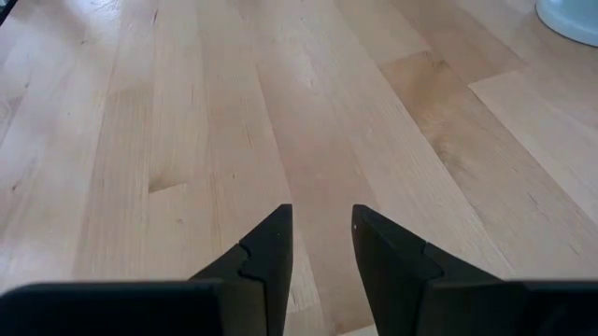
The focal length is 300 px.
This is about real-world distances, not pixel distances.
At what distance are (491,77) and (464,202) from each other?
106 mm

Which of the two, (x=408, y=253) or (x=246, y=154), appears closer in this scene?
(x=408, y=253)

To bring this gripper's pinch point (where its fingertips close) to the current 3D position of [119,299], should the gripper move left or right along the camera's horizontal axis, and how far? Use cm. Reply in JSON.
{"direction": "left", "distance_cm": 3.1}

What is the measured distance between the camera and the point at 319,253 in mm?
165

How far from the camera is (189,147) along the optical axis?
0.226 metres

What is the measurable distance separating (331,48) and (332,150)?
11.2 centimetres

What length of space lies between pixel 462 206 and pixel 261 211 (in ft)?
0.375

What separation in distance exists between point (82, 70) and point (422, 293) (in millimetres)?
379

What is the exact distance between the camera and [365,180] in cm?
18.5

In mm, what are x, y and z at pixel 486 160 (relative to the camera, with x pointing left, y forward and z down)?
(-111, 179, -4)

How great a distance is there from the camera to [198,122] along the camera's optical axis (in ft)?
0.786

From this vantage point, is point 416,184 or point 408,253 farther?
point 416,184

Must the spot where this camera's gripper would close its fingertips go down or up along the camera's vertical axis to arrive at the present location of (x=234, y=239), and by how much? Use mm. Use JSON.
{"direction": "down", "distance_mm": 24}

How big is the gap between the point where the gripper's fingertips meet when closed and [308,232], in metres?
0.066

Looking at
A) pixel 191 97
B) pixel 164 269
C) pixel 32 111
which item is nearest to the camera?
pixel 164 269

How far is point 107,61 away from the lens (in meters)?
0.316

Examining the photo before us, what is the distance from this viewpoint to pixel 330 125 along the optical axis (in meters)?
0.215

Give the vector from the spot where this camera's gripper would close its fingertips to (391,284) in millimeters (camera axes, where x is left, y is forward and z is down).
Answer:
(-12, -35, 10)

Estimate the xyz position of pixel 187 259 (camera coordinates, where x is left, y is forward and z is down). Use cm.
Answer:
(6.4, 17.6, 5.3)

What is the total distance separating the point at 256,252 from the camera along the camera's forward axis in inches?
2.71

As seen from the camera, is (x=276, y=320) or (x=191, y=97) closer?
(x=276, y=320)

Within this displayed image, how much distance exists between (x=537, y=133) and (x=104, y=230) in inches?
11.01

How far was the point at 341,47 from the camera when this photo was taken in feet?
0.861

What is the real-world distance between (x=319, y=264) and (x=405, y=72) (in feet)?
0.524

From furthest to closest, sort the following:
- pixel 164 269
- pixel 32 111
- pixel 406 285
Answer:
1. pixel 32 111
2. pixel 164 269
3. pixel 406 285

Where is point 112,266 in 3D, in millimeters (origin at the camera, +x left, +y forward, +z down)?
(112, 181, 60)

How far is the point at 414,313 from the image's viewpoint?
6.4 cm
